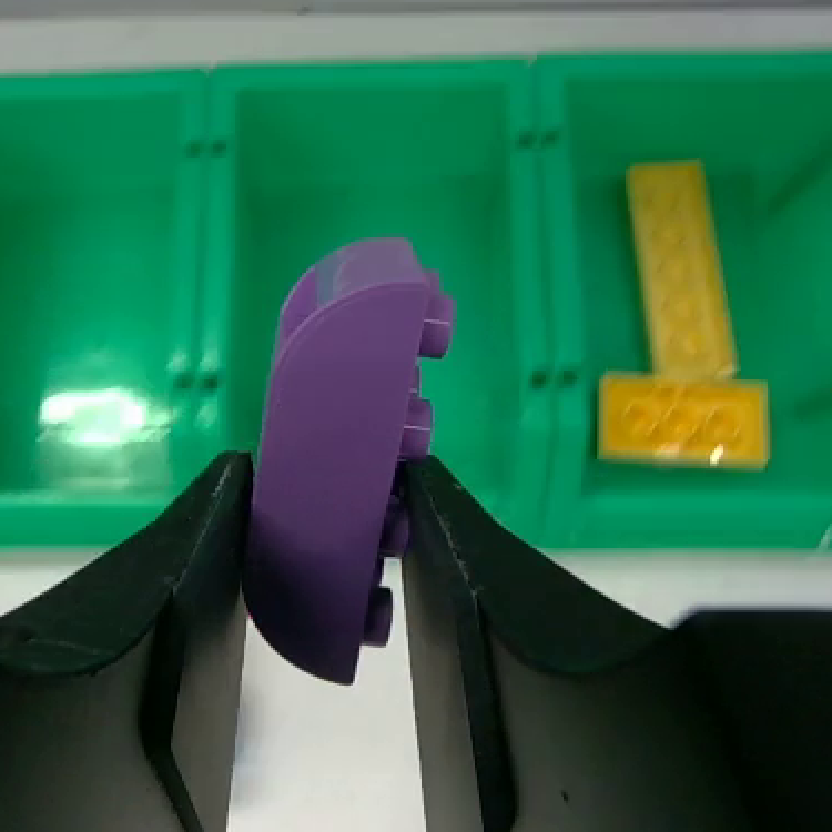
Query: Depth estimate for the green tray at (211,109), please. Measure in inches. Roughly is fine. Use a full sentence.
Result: The green tray at (211,109) lies at roughly 13 in from the camera.
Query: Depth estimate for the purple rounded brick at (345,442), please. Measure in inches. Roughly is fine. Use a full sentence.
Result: The purple rounded brick at (345,442) lies at roughly 5 in from the camera.
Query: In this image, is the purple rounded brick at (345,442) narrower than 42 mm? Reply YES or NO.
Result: YES.
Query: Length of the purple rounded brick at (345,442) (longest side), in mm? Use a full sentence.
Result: Physically, the purple rounded brick at (345,442) is about 65 mm in length.
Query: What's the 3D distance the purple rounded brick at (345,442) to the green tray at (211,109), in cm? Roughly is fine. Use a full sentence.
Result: The distance separating the purple rounded brick at (345,442) and the green tray at (211,109) is roughly 23 cm.
